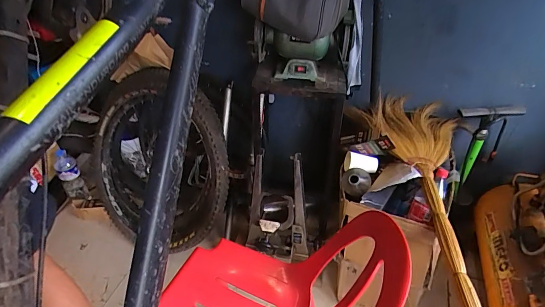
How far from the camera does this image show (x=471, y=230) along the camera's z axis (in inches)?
53.80

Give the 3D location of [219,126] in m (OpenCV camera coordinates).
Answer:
(-0.190, -0.095, 1.267)

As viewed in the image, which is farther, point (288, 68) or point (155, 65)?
point (155, 65)

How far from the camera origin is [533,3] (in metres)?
1.053

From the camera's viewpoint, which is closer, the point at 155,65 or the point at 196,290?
the point at 196,290

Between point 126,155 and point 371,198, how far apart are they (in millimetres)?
1131

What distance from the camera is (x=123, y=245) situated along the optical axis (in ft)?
4.860

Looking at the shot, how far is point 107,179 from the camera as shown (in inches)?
58.52

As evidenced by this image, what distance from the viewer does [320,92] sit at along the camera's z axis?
1058mm

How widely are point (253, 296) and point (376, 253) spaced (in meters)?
0.403

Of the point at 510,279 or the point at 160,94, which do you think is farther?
the point at 160,94

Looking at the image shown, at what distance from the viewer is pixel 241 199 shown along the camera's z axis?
1.344 meters

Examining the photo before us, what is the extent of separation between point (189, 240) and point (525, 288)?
1.054 meters

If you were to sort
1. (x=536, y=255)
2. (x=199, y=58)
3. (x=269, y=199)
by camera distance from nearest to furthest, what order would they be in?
(x=199, y=58)
(x=536, y=255)
(x=269, y=199)

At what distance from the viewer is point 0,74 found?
0.265 meters

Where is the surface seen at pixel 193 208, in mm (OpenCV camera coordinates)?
(-311, 215, 1404)

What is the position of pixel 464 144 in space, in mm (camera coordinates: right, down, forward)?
(663, -31, 1231)

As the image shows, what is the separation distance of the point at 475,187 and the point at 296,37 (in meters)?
1.037

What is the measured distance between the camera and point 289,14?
91.6 cm

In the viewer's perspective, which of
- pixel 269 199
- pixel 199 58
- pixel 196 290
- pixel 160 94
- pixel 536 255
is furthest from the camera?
pixel 269 199

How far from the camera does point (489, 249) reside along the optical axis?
1.192m

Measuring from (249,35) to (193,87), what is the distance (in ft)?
2.904

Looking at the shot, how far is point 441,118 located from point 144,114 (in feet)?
3.591
